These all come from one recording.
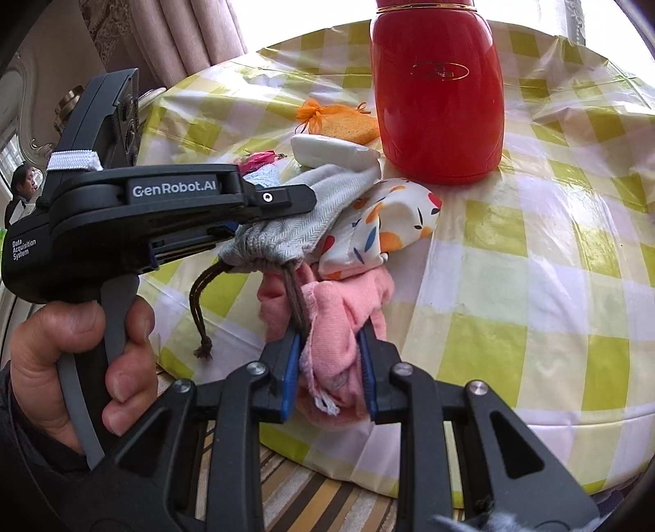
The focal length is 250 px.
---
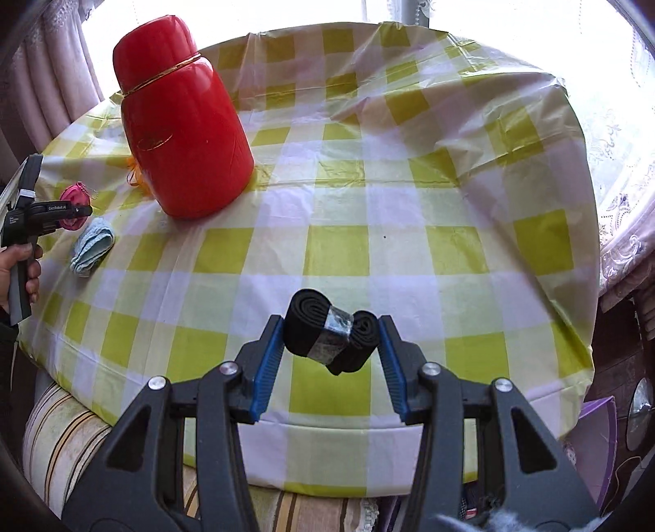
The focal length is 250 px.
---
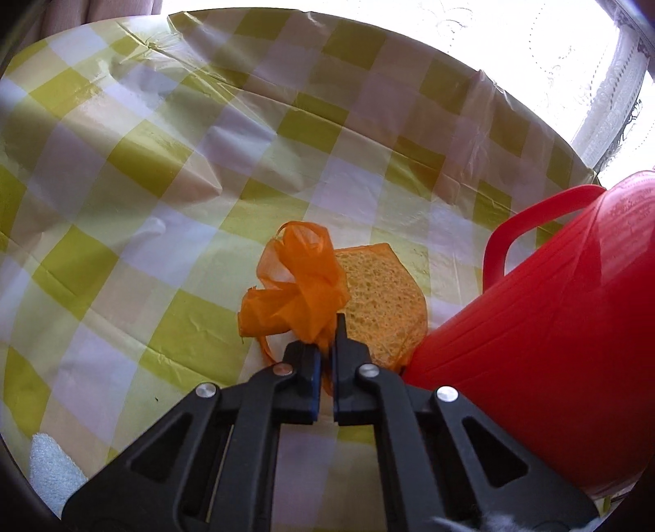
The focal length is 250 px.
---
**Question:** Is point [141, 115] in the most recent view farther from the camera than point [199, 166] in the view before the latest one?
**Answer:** no

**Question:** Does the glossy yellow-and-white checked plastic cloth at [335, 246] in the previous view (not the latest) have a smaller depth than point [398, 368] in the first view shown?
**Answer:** no

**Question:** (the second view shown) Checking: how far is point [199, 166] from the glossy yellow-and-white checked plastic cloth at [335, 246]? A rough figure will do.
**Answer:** about 0.16 meters

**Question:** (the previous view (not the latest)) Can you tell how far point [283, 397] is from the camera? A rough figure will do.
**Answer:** about 0.16 meters

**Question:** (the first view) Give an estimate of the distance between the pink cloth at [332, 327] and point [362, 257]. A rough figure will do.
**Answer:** about 0.04 meters

